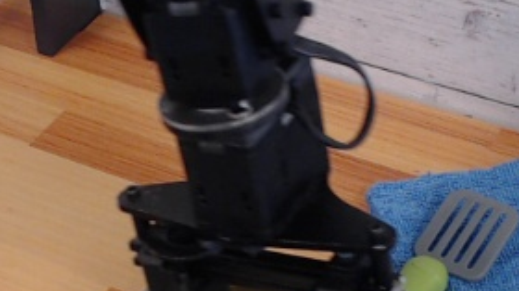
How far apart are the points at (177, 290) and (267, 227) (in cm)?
5.1
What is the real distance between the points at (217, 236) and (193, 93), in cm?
5.1
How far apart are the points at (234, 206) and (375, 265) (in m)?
0.048
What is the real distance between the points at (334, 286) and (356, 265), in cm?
0.9
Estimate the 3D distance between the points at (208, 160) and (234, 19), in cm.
4.9
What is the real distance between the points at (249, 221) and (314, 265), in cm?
3.0
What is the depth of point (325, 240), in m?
0.349
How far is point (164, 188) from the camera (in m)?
0.392
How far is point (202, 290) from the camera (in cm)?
40.6
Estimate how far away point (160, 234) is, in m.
0.388
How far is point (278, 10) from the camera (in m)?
0.326
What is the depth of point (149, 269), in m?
0.388
